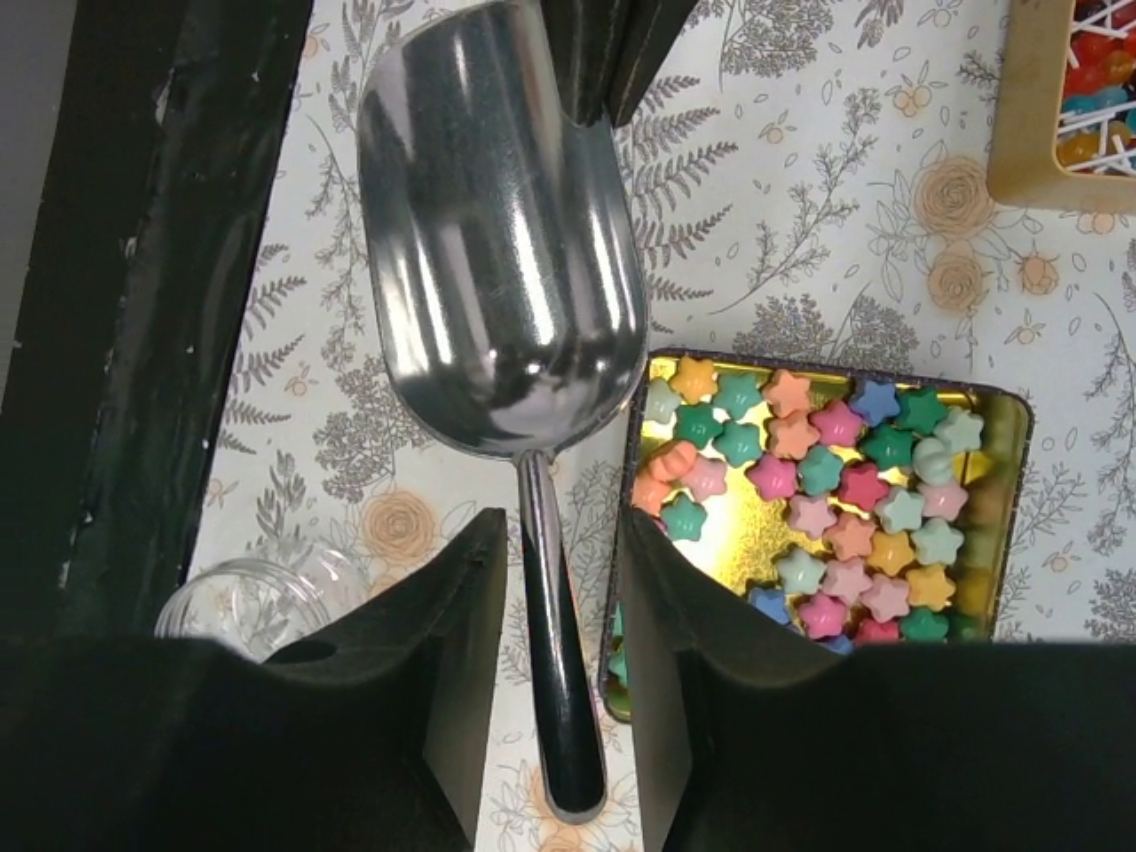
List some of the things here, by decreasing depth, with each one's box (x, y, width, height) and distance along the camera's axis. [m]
- star-shaped candy: [660, 493, 48, 48]; 0.344 m
- star-shaped candy: [797, 595, 50, 44]; 0.343 m
- star-shaped candy: [774, 547, 51, 48]; 0.342 m
- star-shaped candy: [680, 454, 48, 48]; 0.340 m
- star-shaped candy: [673, 403, 49, 48]; 0.340 m
- star-shaped candy: [714, 421, 47, 46]; 0.339 m
- star-shaped candy: [712, 373, 51, 48]; 0.338 m
- star-shaped candy: [669, 355, 50, 50]; 0.337 m
- star-shaped candy: [822, 557, 50, 50]; 0.337 m
- star-shaped candy: [861, 573, 48, 48]; 0.336 m
- star-shaped candy: [824, 511, 53, 50]; 0.335 m
- star-shaped candy: [788, 495, 48, 45]; 0.335 m
- star-shaped candy: [911, 518, 53, 48]; 0.334 m
- star-shaped candy: [767, 410, 51, 50]; 0.333 m
- star-shaped candy: [763, 369, 48, 48]; 0.333 m
- star-shaped candy: [918, 479, 51, 43]; 0.333 m
- star-shaped candy: [848, 380, 52, 46]; 0.330 m
- star-shaped candy: [896, 385, 52, 50]; 0.328 m
- star-shaped candy: [934, 406, 49, 48]; 0.327 m

